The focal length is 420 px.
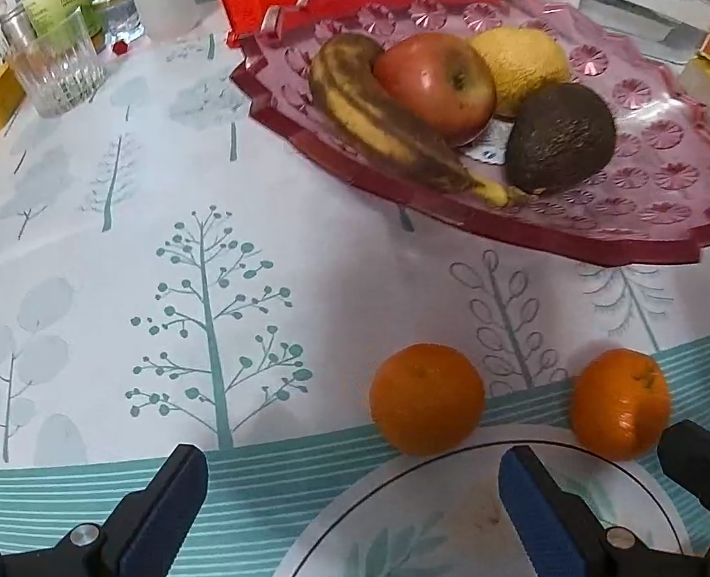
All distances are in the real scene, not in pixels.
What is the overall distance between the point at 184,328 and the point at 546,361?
6.43 inches

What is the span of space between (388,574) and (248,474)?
66 millimetres

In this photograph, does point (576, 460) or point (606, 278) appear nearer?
point (576, 460)

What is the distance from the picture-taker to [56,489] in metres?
0.137

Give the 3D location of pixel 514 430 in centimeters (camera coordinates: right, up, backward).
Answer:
(6.5, -5.6, -15.3)

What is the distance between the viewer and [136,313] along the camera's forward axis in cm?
18.2

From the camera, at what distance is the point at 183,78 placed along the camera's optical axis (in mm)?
294

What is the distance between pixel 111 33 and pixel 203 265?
383mm

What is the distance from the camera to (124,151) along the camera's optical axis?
0.248m

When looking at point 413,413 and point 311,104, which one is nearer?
point 413,413

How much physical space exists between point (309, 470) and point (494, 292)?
4.46 inches

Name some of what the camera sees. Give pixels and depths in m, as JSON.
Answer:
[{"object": "round orange tangerine", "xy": [427, 399], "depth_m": 0.129}]

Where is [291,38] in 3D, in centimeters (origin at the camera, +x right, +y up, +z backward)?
(-3.6, 14.8, -21.0)

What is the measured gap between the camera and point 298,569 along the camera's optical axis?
0.126 m

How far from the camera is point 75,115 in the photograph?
28.6cm

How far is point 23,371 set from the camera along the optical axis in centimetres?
16.6

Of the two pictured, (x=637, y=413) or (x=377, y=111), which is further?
(x=377, y=111)

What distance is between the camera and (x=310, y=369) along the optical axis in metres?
0.167
